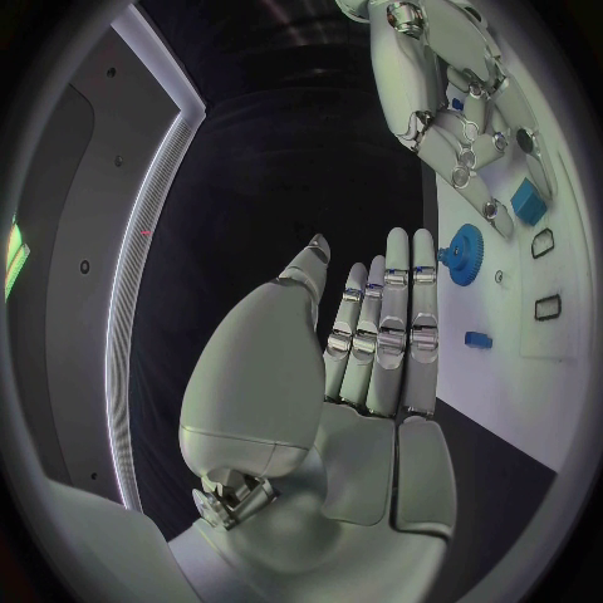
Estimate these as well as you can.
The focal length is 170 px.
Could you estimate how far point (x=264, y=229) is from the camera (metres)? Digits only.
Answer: 0.644
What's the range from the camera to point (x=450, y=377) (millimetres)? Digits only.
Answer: 154
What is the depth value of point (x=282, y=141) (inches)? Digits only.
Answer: 27.6
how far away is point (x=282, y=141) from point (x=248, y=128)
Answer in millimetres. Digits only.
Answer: 296
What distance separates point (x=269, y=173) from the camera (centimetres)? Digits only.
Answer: 68.2
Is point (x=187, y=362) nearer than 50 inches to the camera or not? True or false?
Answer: true
